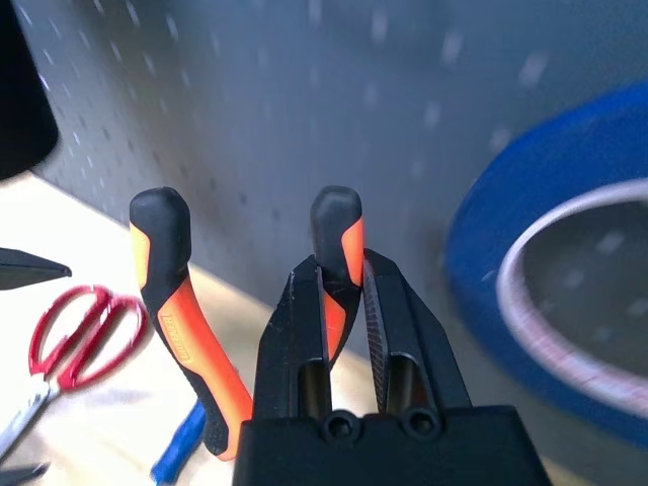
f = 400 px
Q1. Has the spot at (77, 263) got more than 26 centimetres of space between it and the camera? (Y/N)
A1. Y.

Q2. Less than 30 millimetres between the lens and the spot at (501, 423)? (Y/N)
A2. N.

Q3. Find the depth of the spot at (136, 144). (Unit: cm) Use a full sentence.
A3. The spot at (136, 144) lies at roughly 30 centimetres from the camera.

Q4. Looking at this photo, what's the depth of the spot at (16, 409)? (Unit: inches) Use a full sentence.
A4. The distance from the camera to the spot at (16, 409) is 12 inches.

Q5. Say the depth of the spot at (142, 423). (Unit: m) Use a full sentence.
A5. The estimated depth of the spot at (142, 423) from the camera is 0.30 metres.

